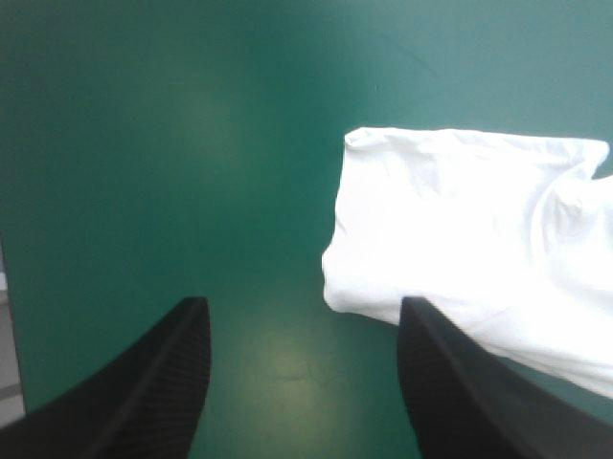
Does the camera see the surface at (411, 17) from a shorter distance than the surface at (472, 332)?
No.
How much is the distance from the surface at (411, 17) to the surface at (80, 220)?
33.3 cm.
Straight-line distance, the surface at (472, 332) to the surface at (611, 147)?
14.7 cm.
